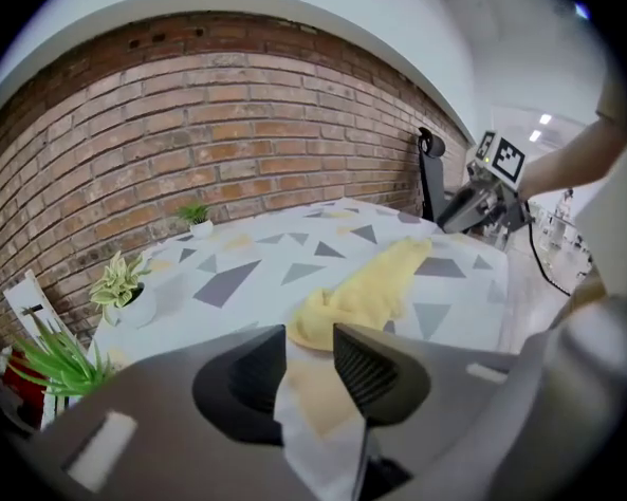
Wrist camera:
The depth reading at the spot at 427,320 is 6.2 inches.
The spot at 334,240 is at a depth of 13.4 inches.
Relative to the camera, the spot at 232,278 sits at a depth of 9.3 inches.
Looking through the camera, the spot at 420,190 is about 41.3 inches away.
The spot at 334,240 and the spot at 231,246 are 9.1 inches apart.
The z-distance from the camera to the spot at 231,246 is 13.0 inches.
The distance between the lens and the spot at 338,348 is 3.6 inches.
